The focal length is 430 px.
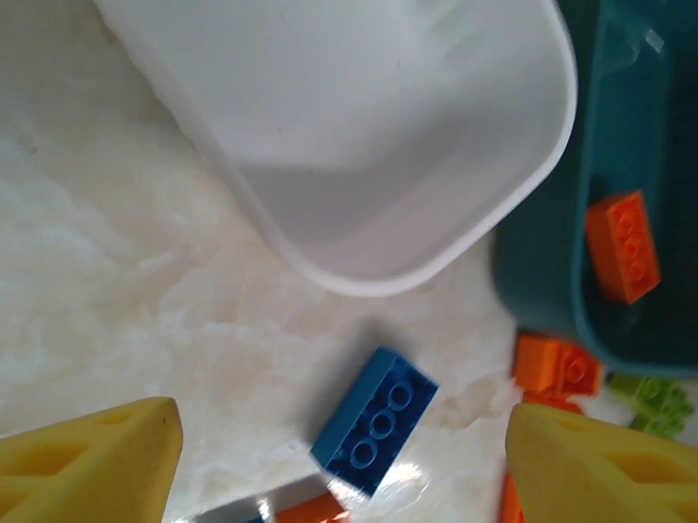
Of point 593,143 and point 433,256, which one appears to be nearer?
point 433,256

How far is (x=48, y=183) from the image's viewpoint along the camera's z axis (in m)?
0.168

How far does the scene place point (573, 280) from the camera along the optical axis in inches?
7.67

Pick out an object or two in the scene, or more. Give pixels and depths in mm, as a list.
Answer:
- blue brick [373, 430]: 205 mm
- tabletop [110, 274]: 177 mm

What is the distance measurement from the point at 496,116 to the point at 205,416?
8.08 inches

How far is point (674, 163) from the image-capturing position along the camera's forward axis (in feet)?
0.989

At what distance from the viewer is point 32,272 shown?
16.6 centimetres

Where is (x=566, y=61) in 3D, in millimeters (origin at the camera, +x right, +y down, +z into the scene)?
(98, -89, 186)

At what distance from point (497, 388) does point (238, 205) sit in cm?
18.7

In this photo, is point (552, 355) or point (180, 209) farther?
point (552, 355)

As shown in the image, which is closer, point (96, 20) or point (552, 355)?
point (96, 20)

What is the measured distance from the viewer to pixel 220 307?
0.640 ft

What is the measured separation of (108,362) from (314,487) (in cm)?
11.6

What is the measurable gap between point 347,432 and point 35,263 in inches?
5.85

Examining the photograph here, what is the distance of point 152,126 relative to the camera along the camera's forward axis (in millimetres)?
182

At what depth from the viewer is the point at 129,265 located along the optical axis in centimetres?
18.0

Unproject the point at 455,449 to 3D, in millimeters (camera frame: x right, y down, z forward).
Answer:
(66, 108, 249)

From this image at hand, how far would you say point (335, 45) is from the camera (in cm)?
21.0
